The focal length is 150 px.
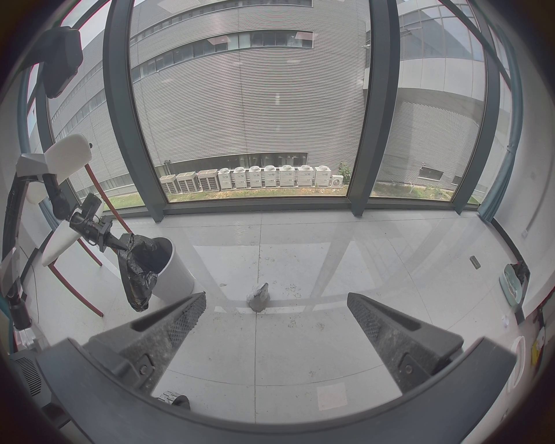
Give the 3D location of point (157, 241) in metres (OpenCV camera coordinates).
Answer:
(-0.499, 0.076, 0.523)

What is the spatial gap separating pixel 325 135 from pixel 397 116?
1.760ft

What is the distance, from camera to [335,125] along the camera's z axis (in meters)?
0.750

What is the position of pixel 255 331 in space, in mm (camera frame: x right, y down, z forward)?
(-79, 408, 486)

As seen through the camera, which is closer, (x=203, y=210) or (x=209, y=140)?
(x=209, y=140)

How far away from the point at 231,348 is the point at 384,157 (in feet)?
4.460

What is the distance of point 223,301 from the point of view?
573 millimetres

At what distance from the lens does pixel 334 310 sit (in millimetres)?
535

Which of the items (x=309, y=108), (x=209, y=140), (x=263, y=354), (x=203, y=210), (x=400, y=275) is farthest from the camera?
(x=203, y=210)

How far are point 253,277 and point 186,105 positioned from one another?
1015 millimetres

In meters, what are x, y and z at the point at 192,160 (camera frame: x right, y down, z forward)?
(-0.551, -0.409, 0.867)

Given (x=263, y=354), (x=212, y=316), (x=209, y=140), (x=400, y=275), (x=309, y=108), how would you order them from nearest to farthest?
(x=263, y=354)
(x=212, y=316)
(x=400, y=275)
(x=309, y=108)
(x=209, y=140)

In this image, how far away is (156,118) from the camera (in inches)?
25.73

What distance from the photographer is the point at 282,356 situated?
41.6 cm

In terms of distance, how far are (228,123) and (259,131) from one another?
18.4 centimetres

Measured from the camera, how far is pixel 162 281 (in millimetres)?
425

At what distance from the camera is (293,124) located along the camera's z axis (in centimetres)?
75.8

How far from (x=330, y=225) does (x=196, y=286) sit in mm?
819

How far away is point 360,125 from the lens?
0.738 metres

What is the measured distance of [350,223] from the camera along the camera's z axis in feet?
3.023

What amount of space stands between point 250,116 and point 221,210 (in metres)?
0.638

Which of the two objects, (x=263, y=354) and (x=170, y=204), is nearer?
(x=263, y=354)

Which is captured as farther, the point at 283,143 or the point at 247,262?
the point at 283,143
